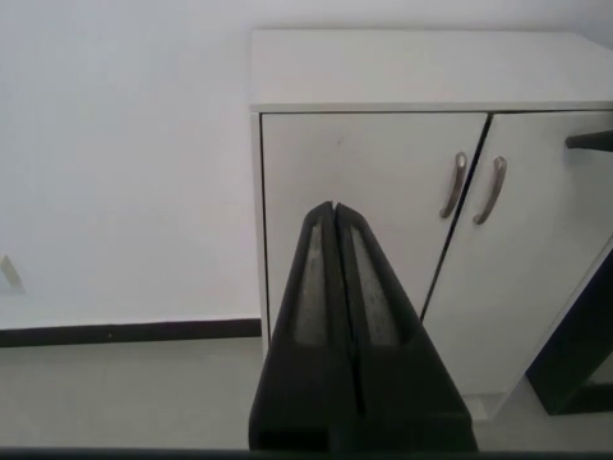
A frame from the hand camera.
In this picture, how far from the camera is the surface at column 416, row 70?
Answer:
55.5 centimeters
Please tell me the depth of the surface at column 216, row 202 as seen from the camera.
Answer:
91.0 centimeters
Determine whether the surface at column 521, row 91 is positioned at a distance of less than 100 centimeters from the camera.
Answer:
Yes
